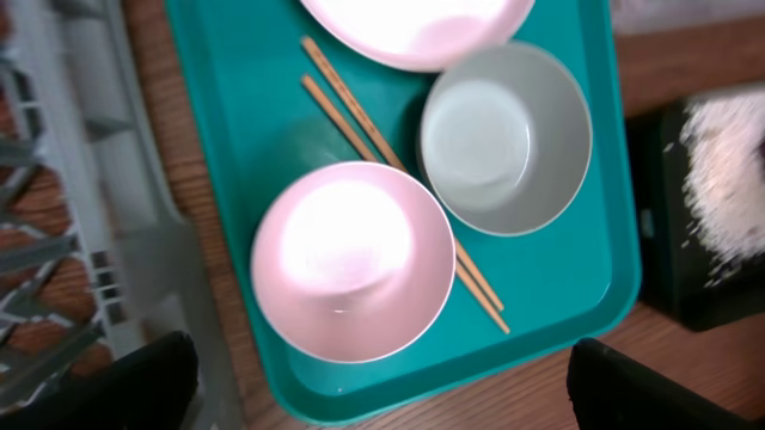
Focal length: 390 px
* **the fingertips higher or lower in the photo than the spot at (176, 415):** Higher
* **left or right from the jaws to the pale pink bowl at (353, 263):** Left
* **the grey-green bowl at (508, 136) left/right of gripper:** Right
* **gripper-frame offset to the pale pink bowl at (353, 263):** 2 cm left, 8 cm down, 16 cm forward
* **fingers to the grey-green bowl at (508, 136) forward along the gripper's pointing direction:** 21 cm
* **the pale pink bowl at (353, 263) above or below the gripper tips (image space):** Above
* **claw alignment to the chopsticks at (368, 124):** 1 cm left, 1 cm up
